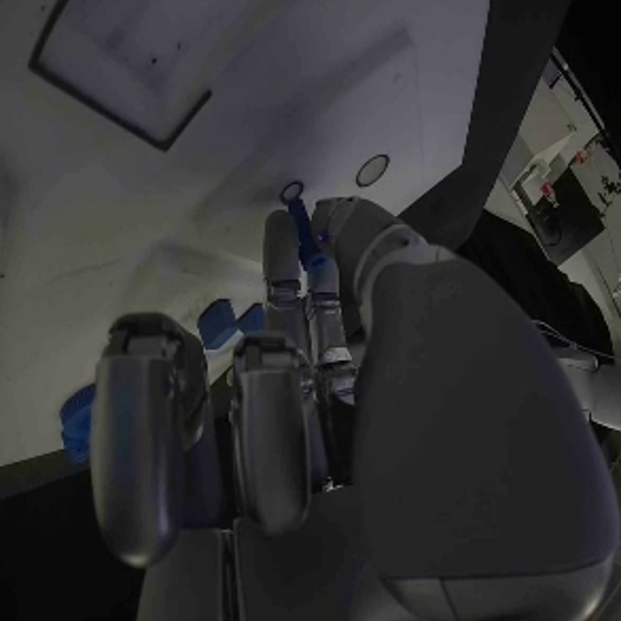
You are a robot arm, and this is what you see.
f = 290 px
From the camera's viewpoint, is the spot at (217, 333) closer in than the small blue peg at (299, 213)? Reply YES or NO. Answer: NO
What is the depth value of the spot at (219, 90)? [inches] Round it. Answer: approximately 3 in
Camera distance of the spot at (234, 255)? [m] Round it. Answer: approximately 0.15 m
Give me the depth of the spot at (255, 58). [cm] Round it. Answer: approximately 8 cm
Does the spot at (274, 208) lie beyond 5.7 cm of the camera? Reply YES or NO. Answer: YES
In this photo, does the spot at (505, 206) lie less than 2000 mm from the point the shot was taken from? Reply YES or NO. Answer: YES
